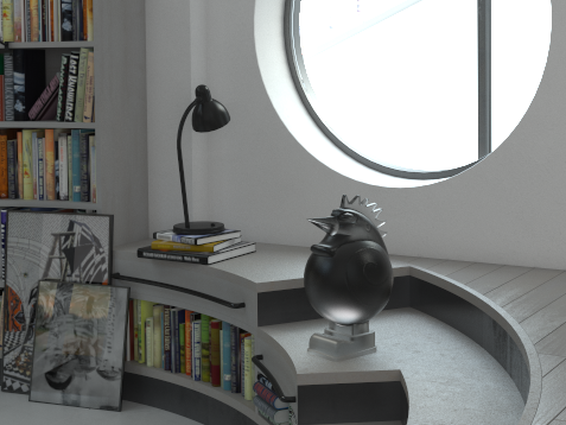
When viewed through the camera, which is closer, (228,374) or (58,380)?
(228,374)

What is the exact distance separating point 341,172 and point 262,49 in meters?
0.73

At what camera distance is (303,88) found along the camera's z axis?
5.17 meters

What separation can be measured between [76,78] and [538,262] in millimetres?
2289

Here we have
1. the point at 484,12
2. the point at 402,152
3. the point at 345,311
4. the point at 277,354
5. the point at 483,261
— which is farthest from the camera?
the point at 402,152

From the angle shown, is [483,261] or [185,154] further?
[185,154]

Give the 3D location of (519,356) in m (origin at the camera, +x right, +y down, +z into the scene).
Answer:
(0.74, 0.45, 3.30)

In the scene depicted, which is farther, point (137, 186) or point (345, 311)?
point (137, 186)

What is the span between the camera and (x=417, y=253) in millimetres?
4647

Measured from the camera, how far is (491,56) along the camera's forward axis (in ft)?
134

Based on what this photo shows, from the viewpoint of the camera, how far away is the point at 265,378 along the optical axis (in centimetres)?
415

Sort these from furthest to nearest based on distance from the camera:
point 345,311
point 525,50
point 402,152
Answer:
1. point 525,50
2. point 402,152
3. point 345,311

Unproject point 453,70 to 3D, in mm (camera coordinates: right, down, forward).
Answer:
(4031, -3337, 24463)

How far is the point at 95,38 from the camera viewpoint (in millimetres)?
4875

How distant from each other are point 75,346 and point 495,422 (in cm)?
248

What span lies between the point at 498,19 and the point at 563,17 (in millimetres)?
37700

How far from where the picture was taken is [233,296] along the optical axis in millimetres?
4380

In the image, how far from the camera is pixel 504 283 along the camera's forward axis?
4.07 metres

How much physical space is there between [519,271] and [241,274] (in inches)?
44.5

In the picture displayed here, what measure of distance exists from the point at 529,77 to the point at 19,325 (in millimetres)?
37348

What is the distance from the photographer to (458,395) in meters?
3.29

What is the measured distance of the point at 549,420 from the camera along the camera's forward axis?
2.53 m

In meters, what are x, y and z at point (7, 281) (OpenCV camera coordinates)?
(-1.31, 0.32, 5.17)
